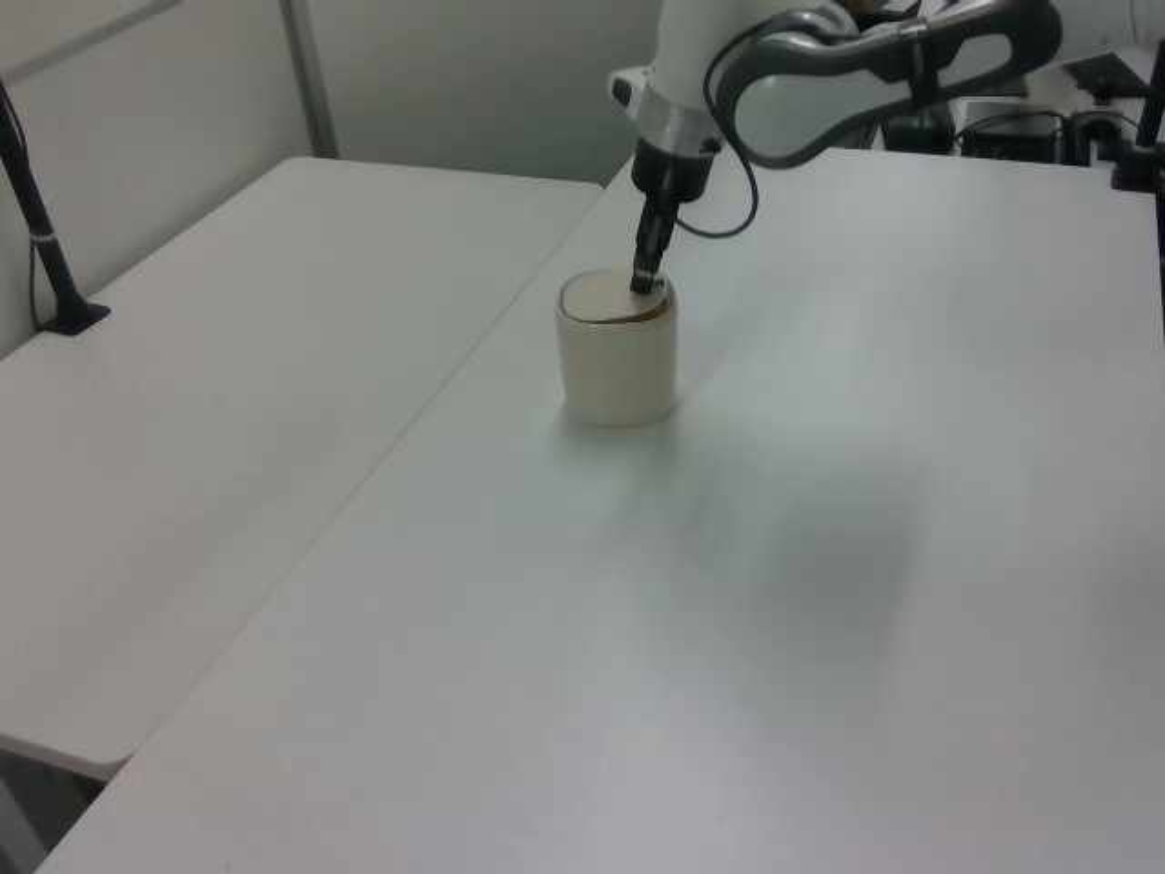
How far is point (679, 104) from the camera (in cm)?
98.5
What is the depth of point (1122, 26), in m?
0.818
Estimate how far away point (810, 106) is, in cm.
86.3
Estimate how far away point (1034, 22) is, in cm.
80.6
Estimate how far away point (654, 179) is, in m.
1.048
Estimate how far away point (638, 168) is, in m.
1.059
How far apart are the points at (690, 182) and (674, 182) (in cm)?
1.6
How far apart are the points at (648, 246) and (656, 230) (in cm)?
1.8
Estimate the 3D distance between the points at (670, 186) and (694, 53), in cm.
13.5
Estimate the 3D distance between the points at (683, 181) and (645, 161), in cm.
4.1
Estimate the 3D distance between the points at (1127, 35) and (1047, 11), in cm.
7.4
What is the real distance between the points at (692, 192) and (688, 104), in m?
0.097
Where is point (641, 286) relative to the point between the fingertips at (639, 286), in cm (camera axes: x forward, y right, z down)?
-1.7, 0.1, 0.2
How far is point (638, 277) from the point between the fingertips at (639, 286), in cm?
2.5
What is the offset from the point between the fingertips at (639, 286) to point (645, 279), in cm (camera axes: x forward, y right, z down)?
-2.4, 0.4, -0.4
